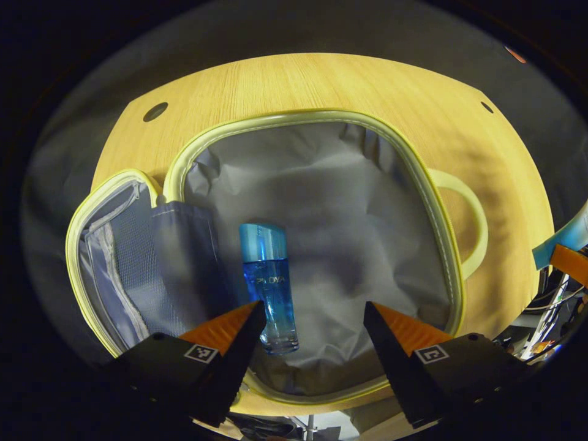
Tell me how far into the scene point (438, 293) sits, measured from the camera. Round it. Roughly 5 in
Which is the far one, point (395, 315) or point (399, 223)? Point (399, 223)
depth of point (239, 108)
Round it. Roughly 9 in
